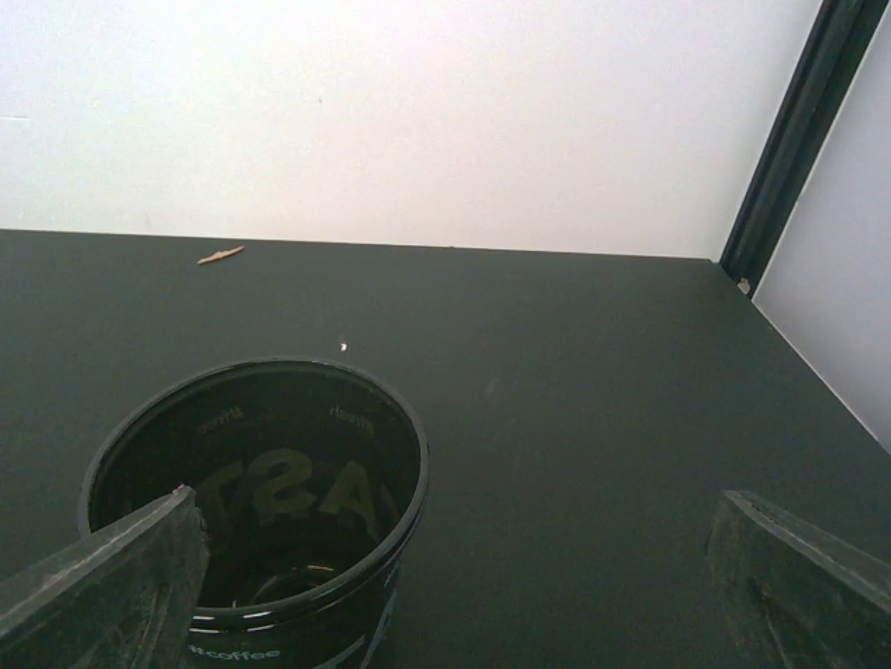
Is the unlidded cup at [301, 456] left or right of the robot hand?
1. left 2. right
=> 1. left
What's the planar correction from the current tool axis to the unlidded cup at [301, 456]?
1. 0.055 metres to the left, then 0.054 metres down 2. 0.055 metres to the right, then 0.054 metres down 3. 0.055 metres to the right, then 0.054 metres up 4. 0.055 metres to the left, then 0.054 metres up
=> 1. 0.055 metres to the left, then 0.054 metres down
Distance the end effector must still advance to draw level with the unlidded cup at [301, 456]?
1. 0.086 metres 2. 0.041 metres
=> 1. 0.086 metres
